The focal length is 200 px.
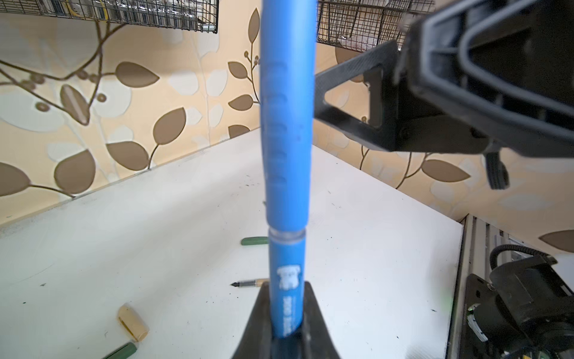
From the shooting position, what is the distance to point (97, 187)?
1.612ft

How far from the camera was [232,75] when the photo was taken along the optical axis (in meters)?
0.639

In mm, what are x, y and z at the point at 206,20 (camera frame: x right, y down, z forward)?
(-147, -270, 364)

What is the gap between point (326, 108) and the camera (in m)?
0.108

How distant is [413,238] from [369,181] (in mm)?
196

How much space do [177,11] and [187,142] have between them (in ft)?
1.168

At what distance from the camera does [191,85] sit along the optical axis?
0.558m

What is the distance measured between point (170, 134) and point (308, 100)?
0.636 meters

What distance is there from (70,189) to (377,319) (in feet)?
2.251

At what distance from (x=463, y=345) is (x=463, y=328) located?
0.092 ft

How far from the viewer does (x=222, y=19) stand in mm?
543

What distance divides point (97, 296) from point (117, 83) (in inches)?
15.57

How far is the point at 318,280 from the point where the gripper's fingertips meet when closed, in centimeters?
31.1

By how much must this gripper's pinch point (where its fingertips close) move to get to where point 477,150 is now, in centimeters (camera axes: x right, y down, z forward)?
(9.3, -6.4, 0.2)

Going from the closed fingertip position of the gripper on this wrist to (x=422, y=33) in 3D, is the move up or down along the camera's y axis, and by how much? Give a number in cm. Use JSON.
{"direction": "up", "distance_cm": 8.4}

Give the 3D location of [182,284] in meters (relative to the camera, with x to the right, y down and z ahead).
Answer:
(-0.177, 0.168, 0.339)

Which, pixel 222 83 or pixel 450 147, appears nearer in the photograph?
pixel 450 147

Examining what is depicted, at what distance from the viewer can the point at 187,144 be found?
0.626m

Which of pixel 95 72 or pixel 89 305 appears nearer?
pixel 89 305

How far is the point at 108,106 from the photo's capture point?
44.3cm

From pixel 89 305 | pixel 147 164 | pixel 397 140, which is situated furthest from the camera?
pixel 147 164

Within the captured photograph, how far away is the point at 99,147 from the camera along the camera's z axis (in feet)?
1.513

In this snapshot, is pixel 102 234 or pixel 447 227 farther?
pixel 447 227

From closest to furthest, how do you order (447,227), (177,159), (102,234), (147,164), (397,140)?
1. (397,140)
2. (102,234)
3. (447,227)
4. (147,164)
5. (177,159)

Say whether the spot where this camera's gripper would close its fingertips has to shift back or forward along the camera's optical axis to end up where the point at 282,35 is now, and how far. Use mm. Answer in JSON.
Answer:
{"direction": "back", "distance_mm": 54}

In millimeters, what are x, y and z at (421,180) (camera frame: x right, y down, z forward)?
(414, 5, 611)

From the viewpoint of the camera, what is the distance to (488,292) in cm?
38.0
